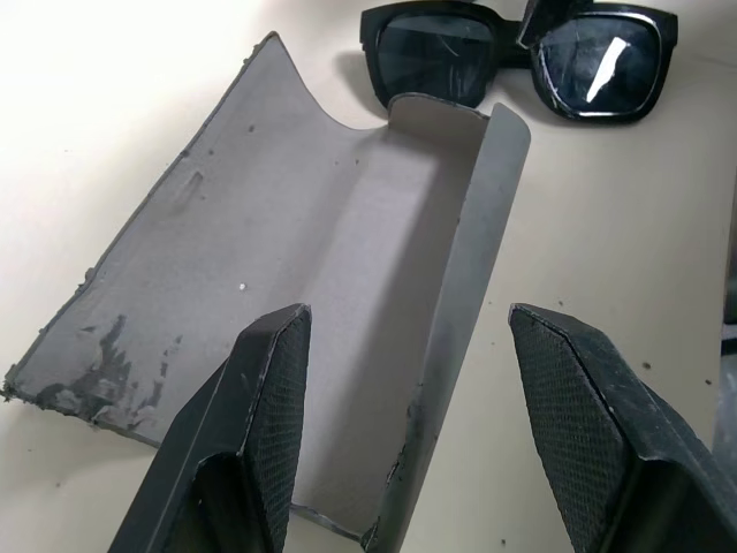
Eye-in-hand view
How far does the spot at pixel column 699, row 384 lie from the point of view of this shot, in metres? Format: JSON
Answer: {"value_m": 0.140}
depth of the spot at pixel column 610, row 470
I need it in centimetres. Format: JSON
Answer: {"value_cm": 6.2}
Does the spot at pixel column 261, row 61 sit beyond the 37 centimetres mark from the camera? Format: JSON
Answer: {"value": false}
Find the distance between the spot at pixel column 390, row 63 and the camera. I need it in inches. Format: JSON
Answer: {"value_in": 8.0}
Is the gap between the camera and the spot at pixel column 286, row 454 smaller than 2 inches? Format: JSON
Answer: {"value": false}
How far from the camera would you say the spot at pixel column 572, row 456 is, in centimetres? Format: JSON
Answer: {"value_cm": 7.2}
